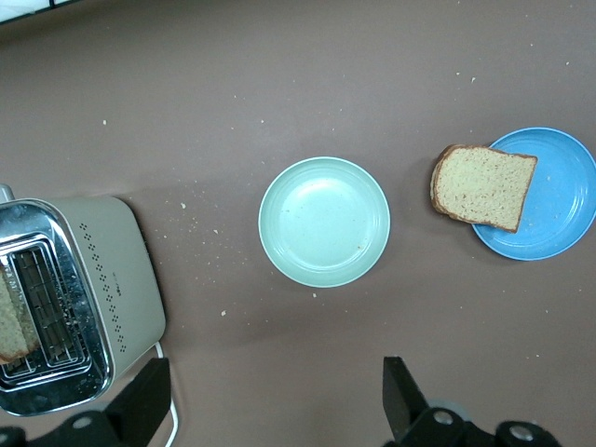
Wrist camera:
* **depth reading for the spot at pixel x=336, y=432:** 0.601 m
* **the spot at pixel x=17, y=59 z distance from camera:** 0.553 m
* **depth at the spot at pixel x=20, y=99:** 0.559 m
